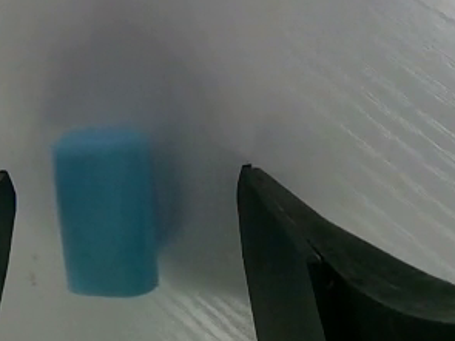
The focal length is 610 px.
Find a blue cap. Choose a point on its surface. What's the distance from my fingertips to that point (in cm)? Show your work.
Where the fingertips would meet: pixel (124, 182), depth ≈ 14.9 cm
Blue cap: pixel (104, 175), depth ≈ 15.2 cm
Forward = object depth − fingertip depth = 15.2 − 14.9 = 0.3 cm
Right of the fingertips ≈ -0.5 cm
Down from the fingertips ≈ -0.1 cm
Straight-line distance = √(forward² + right² + down²) = √(0.3² + (-0.5)² + (-0.1)²) = 0.6 cm
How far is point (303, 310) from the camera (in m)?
0.088
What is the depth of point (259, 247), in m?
0.121
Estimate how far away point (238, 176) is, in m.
0.151
